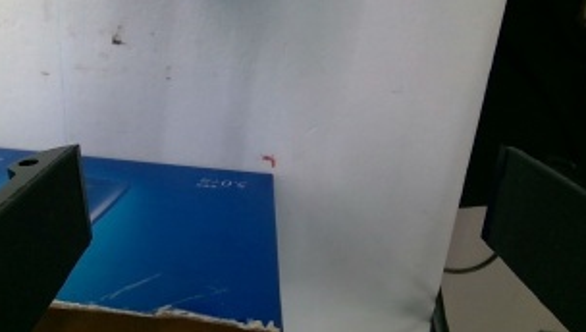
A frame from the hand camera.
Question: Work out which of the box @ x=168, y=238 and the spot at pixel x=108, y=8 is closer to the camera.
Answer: The box @ x=168, y=238.

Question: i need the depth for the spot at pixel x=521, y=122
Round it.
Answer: 32 cm.

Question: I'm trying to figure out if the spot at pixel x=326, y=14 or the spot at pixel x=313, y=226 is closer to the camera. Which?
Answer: The spot at pixel x=326, y=14.

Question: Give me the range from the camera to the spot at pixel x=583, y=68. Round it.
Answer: 31 cm.

